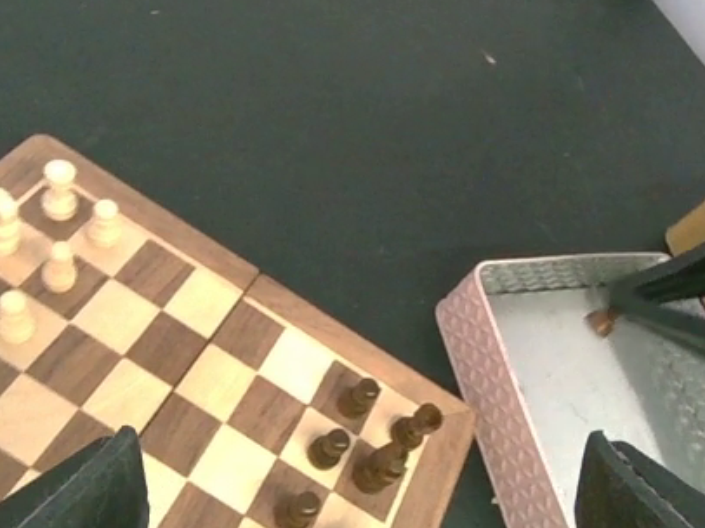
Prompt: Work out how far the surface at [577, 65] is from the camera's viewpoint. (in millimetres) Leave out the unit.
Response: 648

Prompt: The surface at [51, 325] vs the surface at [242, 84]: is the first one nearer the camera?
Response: yes

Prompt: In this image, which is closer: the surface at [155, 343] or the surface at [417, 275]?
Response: surface at [155, 343]

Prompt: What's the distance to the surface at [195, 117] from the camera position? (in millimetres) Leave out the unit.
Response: 443

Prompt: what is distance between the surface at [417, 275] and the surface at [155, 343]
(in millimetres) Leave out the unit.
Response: 178

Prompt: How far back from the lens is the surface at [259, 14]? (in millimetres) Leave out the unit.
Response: 521

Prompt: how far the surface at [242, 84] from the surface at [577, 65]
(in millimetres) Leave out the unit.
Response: 349

